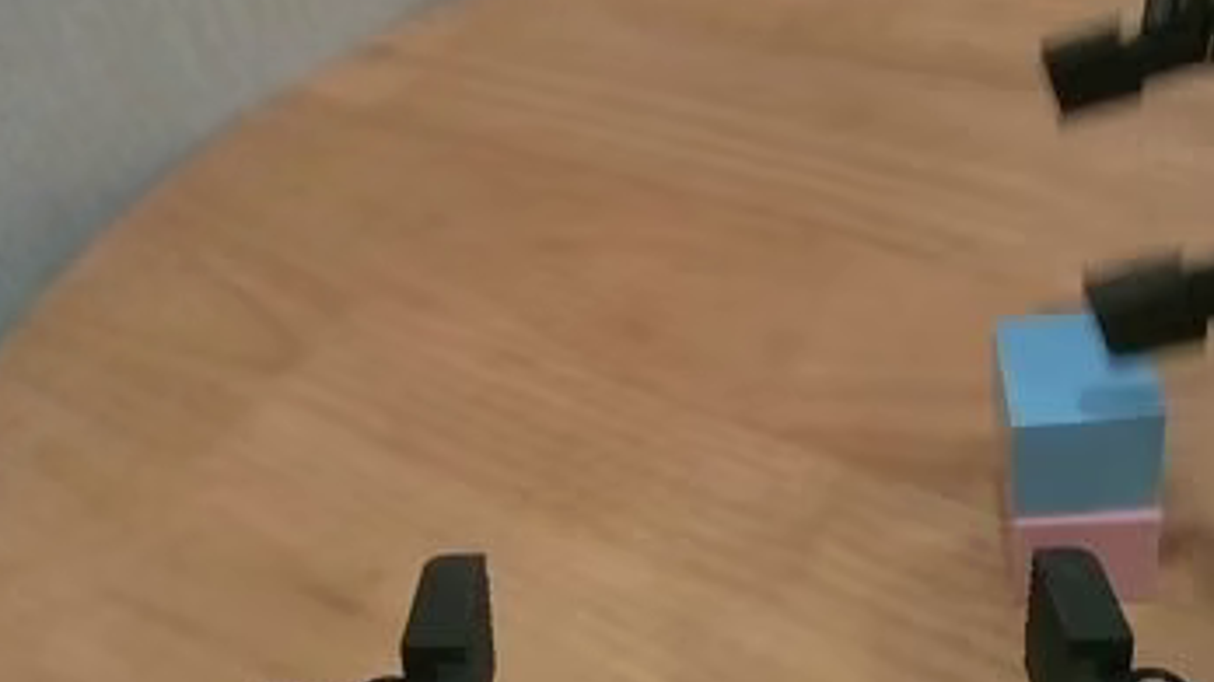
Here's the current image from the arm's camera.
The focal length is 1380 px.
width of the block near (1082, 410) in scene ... 3 centimeters
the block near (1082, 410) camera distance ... 27 centimeters
